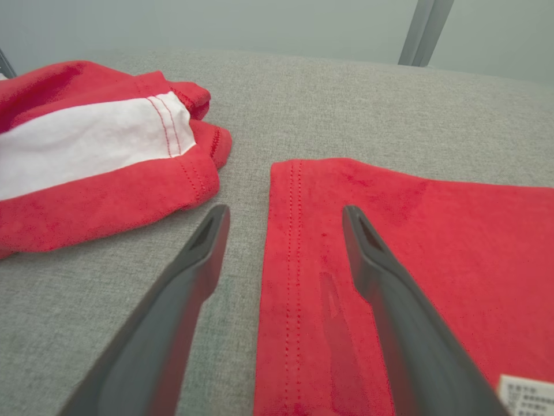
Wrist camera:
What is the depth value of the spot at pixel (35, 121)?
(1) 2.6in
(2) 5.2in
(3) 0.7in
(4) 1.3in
(2)
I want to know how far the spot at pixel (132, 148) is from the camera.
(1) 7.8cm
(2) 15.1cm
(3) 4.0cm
(2)
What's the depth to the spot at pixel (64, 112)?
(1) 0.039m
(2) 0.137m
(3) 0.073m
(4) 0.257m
(2)
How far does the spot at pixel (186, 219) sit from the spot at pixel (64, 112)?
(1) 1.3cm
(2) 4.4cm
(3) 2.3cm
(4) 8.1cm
(4)
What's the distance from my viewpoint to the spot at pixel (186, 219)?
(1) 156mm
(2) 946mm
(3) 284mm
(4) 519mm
(1)
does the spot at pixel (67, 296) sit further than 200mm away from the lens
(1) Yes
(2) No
(2)
